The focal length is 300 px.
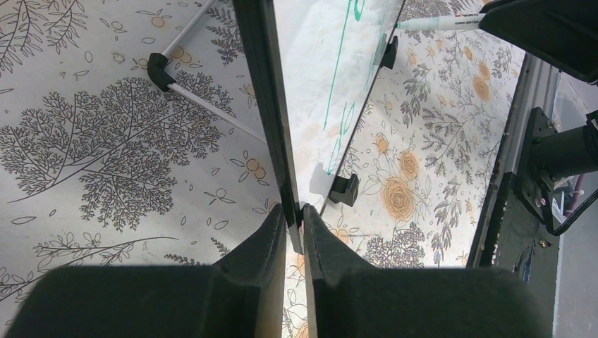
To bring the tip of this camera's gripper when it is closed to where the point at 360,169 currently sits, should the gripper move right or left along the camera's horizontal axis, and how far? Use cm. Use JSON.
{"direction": "right", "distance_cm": 5.6}

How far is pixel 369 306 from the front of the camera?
3.4 centimetres

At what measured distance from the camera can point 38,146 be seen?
158 millimetres

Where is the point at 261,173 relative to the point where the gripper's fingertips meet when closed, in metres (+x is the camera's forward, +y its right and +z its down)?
(0.070, -0.026, -0.018)

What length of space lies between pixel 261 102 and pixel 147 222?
0.14 meters

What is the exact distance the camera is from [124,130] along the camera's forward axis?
0.18 m

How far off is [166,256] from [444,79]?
37.2 cm

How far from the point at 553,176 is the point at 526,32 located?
31.4 cm

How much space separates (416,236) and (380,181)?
63 millimetres

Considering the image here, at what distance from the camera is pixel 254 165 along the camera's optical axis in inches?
8.59

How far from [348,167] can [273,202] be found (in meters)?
0.08

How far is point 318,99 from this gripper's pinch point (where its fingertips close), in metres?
0.06

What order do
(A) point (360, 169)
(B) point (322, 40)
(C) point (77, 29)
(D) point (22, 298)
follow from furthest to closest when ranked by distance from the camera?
(A) point (360, 169) > (C) point (77, 29) > (D) point (22, 298) > (B) point (322, 40)

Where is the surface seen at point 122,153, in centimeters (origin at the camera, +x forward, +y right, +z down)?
(17.7, -10.5, -1.1)

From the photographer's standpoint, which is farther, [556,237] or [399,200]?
[556,237]

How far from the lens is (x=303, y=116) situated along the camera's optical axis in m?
0.09

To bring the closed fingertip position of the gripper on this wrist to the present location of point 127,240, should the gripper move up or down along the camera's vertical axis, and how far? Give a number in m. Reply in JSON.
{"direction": "down", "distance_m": 0.019}

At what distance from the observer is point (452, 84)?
38.8 centimetres

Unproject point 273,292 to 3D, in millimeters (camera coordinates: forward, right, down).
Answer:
(80, -7, 32)

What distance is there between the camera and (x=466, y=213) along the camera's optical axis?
331mm

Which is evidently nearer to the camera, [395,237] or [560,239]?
[395,237]

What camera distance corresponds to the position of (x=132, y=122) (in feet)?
0.60

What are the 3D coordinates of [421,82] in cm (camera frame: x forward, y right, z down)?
(35.3, 14.2, -10.5)

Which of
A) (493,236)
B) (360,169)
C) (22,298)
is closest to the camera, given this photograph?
(22,298)

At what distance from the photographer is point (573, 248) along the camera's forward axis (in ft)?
1.41

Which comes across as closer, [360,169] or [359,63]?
[359,63]

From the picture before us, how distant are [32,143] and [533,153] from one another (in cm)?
54.1
